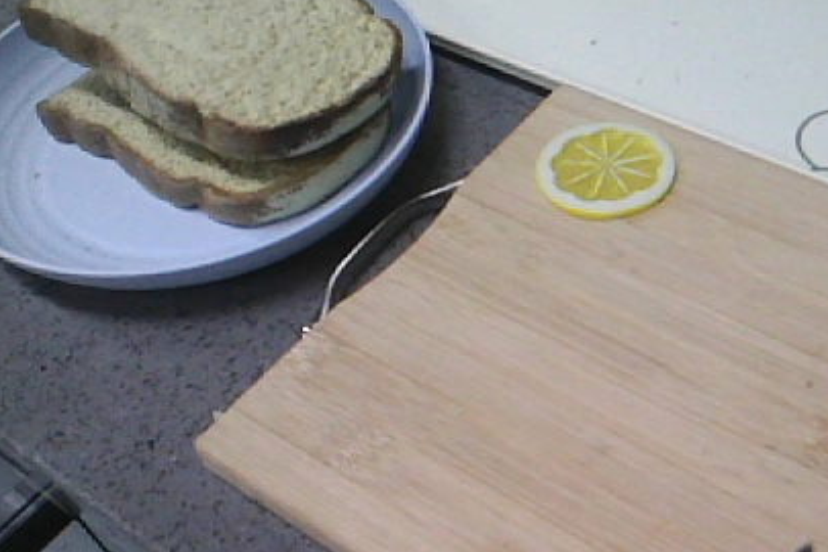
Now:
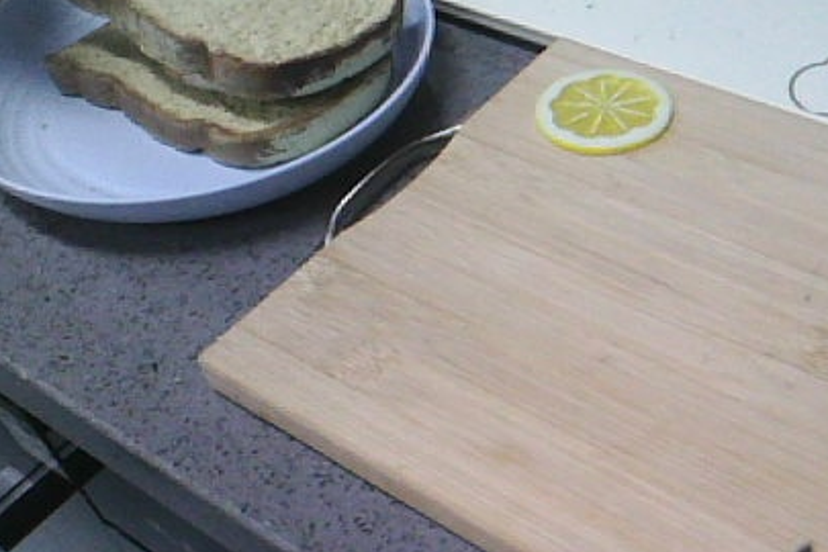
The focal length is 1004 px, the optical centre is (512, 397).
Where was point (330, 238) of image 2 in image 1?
[326, 309]
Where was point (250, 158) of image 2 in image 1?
[246, 218]
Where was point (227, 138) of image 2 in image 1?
[223, 198]
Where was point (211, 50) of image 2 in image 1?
[203, 113]
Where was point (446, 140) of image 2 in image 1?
[445, 197]
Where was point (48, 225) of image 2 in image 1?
[42, 286]
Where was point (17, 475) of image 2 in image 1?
[19, 500]
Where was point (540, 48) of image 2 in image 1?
[542, 91]
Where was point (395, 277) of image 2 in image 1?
[392, 353]
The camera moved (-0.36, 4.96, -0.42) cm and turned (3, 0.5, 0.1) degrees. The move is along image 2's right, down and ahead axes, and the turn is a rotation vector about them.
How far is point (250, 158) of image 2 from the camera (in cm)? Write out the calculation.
Same point in image 1: (246, 218)
Lens distortion: small
Without the rotation = (246, 218) rotated by (-3, -0.5, -0.1) degrees = (238, 272)
Parallax in y = 272 - 158 = 114 px
Pixels from centre = 272 - 397 = -125 px
Depth = (focal length · move down - pixels from centre · move ahead) / parallax = (1004 · 4.96 - (-125) · (-0.42)) / 114 = (4979.84 - 52.5) / 114 = 4927.34 / 114 = 43.2 cm
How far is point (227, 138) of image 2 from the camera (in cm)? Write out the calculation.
Same point in image 1: (223, 198)
Lens distortion: small
Without the rotation = (223, 198) rotated by (-3, -0.5, -0.1) degrees = (216, 252)
Parallax in y = 252 - 138 = 114 px
Pixels from centre = 252 - 397 = -145 px
Depth = (focal length · move down - pixels from centre · move ahead) / parallax = (1004 · 4.96 - (-145) · (-0.42)) / 114 = (4979.84 - 60.9) / 114 = 4918.94 / 114 = 43.1 cm
